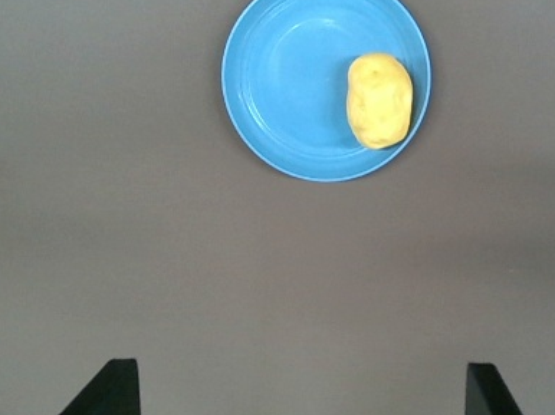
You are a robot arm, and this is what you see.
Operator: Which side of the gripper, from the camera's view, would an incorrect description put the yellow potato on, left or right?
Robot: left
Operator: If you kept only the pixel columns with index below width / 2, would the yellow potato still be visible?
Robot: no
